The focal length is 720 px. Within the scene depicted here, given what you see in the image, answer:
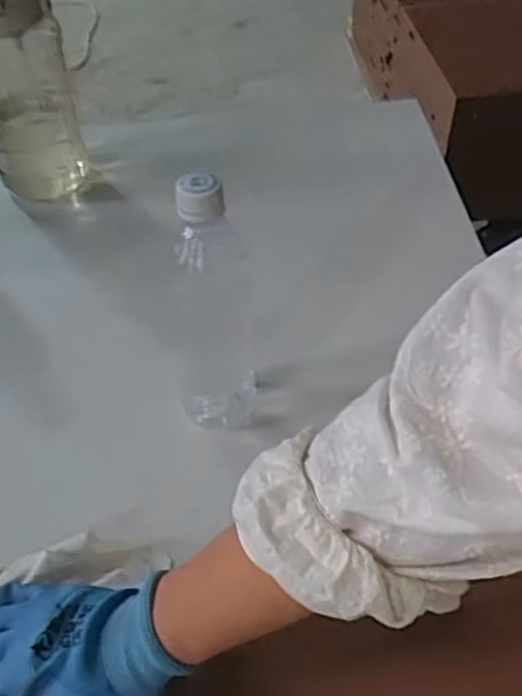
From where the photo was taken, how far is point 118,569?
50.0 centimetres

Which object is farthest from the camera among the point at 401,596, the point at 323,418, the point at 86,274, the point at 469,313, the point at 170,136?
the point at 170,136

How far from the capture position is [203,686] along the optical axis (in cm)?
42.5

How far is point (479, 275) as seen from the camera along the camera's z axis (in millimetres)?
310

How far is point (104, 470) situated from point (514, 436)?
423mm

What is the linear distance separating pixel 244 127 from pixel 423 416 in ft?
2.16

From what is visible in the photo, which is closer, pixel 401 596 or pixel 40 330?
pixel 401 596

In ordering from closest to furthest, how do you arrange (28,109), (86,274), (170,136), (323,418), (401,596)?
(401,596) < (323,418) < (86,274) < (28,109) < (170,136)

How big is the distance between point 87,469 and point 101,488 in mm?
21

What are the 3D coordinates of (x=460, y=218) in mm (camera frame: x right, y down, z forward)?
(219, -141, 831)

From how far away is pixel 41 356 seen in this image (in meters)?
0.68

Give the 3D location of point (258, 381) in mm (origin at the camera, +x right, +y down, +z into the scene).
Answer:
(-2, 30, 640)

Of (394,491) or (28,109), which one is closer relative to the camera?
(394,491)

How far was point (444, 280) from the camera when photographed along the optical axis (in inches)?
30.92

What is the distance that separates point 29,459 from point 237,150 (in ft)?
1.61

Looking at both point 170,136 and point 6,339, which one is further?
point 170,136

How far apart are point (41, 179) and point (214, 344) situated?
0.37 m

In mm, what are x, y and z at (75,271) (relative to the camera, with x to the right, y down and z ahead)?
(-196, -81, 763)

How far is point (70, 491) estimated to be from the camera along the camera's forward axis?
61.9cm

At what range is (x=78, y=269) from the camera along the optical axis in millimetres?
769

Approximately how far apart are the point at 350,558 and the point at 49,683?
19.4 cm

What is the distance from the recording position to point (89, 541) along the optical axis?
1.645ft

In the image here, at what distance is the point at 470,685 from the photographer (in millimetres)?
431
